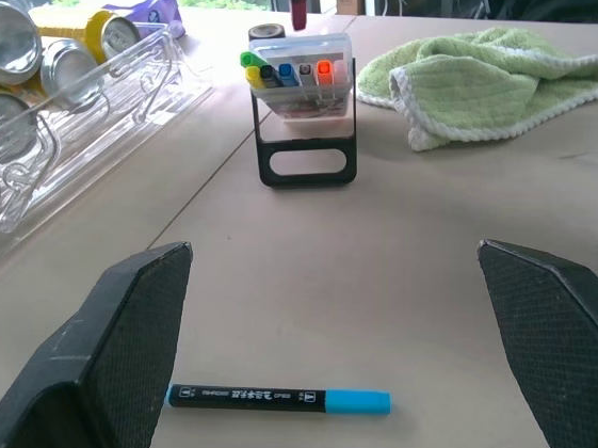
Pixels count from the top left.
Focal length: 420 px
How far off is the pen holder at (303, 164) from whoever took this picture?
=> 14.1 inches
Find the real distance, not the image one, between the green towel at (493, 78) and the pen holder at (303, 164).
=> 7.2 inches
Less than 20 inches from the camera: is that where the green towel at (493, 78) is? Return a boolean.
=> True
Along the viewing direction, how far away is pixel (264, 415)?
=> 8.1 inches
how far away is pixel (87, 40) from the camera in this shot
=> 15.1 inches
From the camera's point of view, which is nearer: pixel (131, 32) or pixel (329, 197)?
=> Pixel (329, 197)
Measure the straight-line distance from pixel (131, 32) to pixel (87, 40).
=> 1.7 inches
